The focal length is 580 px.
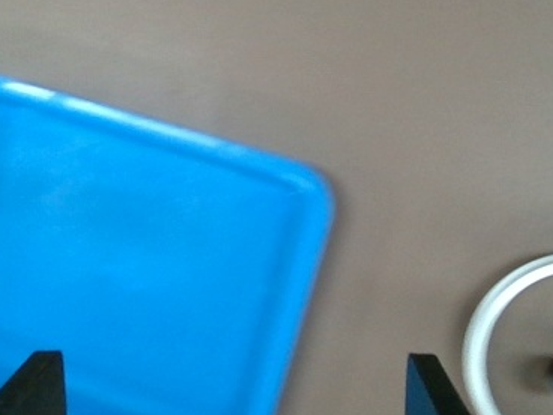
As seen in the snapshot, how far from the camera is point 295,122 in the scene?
0.454m

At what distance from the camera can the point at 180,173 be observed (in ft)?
1.539

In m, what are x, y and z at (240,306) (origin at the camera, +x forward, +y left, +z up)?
(0.473, 0.029, -0.079)

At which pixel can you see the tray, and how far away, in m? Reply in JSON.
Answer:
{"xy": [116, 249], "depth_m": 0.483}

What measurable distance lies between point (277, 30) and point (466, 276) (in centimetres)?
24.0

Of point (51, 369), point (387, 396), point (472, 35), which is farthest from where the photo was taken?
point (387, 396)

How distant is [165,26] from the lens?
462 mm

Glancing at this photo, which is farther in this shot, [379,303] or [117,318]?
[117,318]

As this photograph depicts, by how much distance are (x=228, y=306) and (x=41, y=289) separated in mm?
163

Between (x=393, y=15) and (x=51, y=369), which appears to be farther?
(x=393, y=15)

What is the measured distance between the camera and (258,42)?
453 mm

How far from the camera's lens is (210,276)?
1.556 feet

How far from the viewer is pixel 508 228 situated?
0.440 meters

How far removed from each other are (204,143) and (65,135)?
0.125 meters

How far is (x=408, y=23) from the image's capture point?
437mm

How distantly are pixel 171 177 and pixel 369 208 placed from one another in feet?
0.525

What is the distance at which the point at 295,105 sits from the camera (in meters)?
0.453

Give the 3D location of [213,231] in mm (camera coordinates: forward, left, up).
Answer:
(470, 51, -19)
